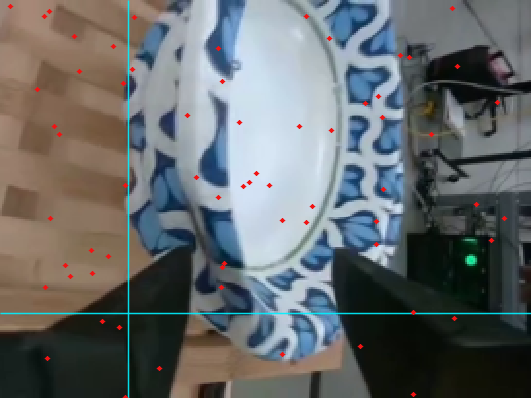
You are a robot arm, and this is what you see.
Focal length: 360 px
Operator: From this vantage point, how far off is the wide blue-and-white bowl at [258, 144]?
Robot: Approximately 8.1 in.
